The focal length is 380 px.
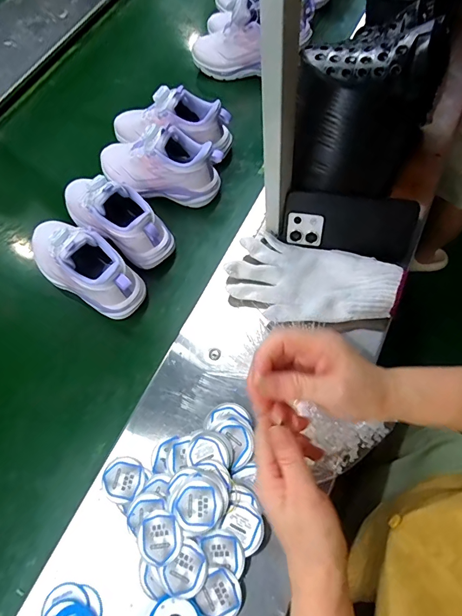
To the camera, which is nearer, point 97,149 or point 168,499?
point 168,499

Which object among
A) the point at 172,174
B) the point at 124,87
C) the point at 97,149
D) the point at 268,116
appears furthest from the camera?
the point at 124,87

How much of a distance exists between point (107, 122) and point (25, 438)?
54.2cm

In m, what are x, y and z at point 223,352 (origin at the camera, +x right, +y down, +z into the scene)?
(-0.009, 0.055, 0.477)

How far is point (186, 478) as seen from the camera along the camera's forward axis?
40.0 cm

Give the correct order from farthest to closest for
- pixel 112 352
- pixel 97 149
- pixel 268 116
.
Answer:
pixel 97 149 > pixel 112 352 > pixel 268 116

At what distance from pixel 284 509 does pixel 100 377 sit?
0.307 meters

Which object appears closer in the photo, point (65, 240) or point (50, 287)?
point (65, 240)

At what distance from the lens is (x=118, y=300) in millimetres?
508

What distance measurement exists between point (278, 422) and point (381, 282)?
246 mm

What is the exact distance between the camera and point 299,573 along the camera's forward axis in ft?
0.924

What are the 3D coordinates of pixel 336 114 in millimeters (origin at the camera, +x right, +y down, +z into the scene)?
(118, -217, 431)

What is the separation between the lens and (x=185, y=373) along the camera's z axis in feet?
1.553

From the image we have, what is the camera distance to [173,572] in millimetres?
372

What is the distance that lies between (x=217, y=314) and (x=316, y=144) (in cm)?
24.1

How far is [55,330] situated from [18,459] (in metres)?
0.168

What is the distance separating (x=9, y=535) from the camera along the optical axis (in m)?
0.430

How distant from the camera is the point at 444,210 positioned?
1.198 meters

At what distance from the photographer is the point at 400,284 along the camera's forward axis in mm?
452

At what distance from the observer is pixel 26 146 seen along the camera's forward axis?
702 mm

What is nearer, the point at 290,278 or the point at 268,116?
the point at 268,116

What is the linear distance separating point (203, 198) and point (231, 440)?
1.205 feet

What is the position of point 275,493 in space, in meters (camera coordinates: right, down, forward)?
(0.034, 0.142, 0.295)
